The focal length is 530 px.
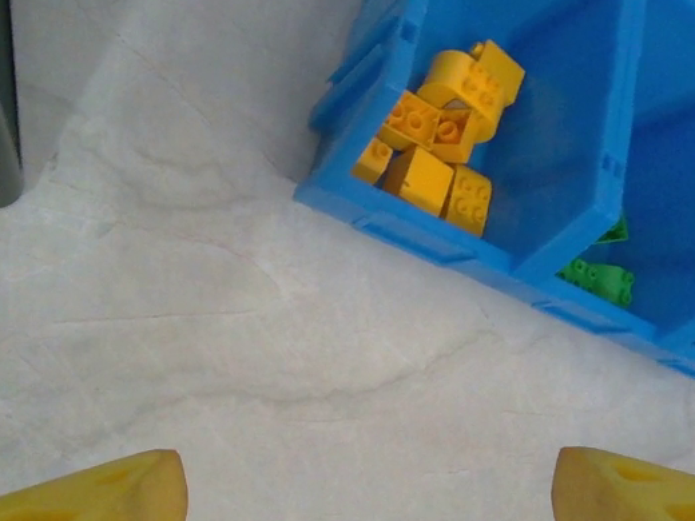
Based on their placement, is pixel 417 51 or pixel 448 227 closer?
pixel 448 227

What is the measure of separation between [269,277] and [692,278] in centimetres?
31.2

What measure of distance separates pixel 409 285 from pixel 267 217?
10.8 centimetres

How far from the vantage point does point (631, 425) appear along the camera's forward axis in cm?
44.4

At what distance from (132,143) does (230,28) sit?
9.8 cm

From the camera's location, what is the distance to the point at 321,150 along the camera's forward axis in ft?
1.090

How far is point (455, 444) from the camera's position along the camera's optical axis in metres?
0.358

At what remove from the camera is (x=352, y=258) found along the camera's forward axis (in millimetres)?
343

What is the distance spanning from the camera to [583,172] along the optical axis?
1.009ft

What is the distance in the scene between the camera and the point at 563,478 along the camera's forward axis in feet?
0.287

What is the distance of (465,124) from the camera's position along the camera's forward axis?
0.356 meters

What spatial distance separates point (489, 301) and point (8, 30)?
330 mm

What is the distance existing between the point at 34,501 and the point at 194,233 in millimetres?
238

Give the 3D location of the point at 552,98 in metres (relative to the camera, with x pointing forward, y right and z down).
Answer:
(0.359, 0.141, -0.112)

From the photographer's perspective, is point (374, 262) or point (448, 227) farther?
point (374, 262)

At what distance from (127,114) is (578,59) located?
0.285 meters

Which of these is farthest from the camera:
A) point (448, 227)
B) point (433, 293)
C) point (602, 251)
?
point (602, 251)

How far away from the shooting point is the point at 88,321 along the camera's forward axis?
26.9cm

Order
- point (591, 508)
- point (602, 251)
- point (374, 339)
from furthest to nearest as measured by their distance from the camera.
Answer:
point (602, 251)
point (374, 339)
point (591, 508)

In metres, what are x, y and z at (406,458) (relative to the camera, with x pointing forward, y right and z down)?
(0.339, 0.039, 0.131)

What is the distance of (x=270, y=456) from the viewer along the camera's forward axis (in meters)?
0.300

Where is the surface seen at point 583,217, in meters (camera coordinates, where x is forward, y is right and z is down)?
(0.296, 0.135, -0.025)

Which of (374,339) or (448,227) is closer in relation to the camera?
(448,227)
